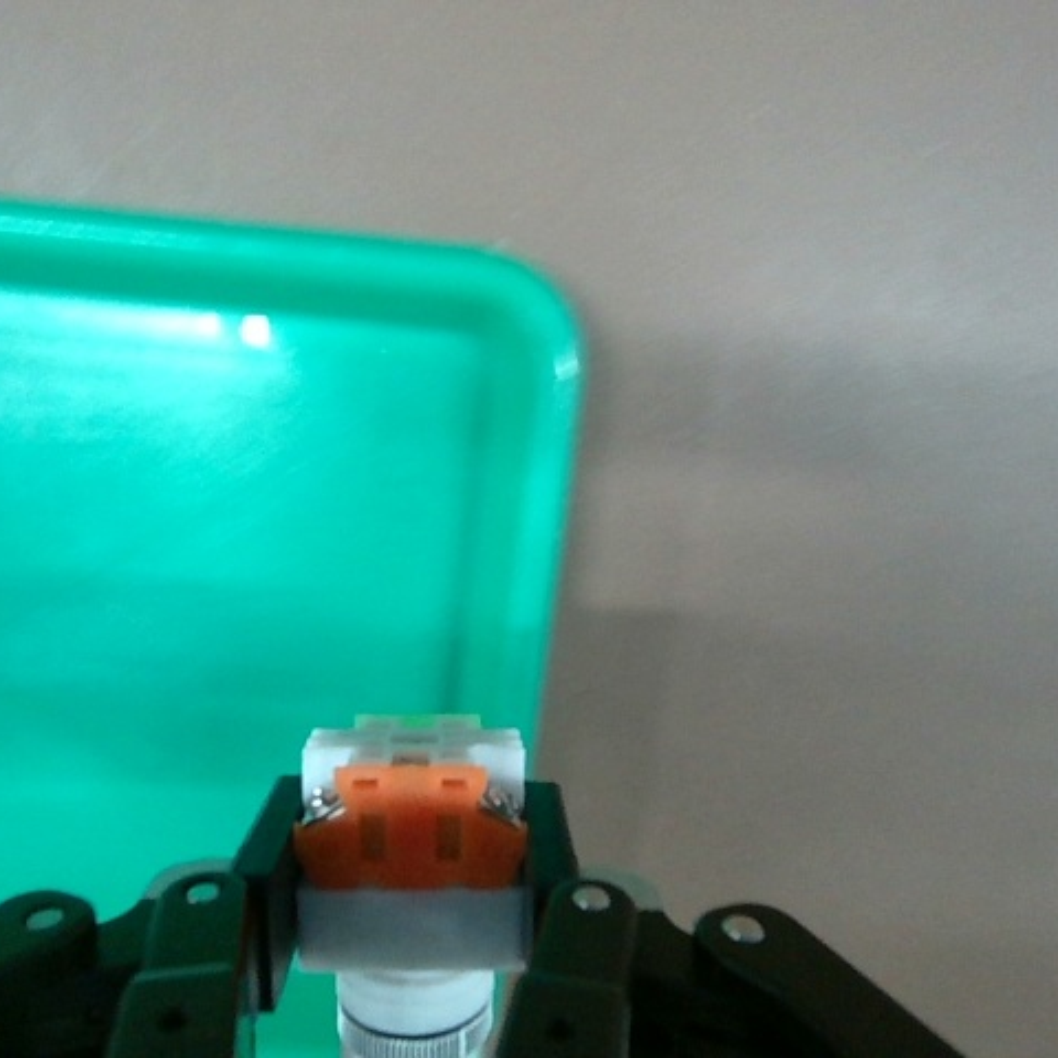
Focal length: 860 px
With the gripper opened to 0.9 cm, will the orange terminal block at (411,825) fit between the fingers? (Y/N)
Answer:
N
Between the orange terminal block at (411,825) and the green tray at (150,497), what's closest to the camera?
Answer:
The orange terminal block is nearer the lens.
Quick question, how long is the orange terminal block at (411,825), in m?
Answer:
Estimated 0.035 m.
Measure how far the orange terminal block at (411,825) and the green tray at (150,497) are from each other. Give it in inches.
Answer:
Close to 6.0 in.
